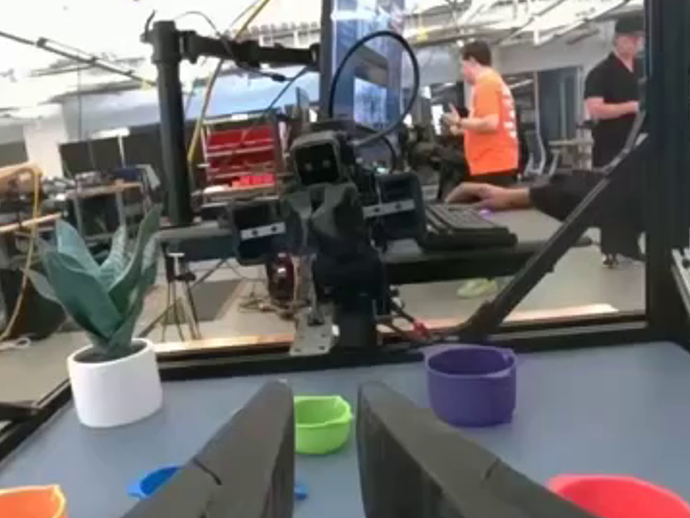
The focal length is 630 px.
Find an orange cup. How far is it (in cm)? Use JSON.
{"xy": [20, 511], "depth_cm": 45.6}
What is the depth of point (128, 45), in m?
4.696
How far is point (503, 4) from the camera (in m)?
4.522
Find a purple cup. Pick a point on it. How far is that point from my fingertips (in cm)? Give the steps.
Where the fingertips would meet: at (326, 407), depth ≈ 11.0 cm
Purple cup: at (462, 404), depth ≈ 56.2 cm
Forward = object depth − fingertip depth = 56.2 − 11.0 = 45.2 cm
Right of the fingertips ≈ 16.5 cm
Down from the fingertips ≈ 7.7 cm
Straight-line distance = √(forward² + right² + down²) = √(45.2² + 16.5² + 7.7²) = 48.7 cm
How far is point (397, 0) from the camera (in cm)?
113.3
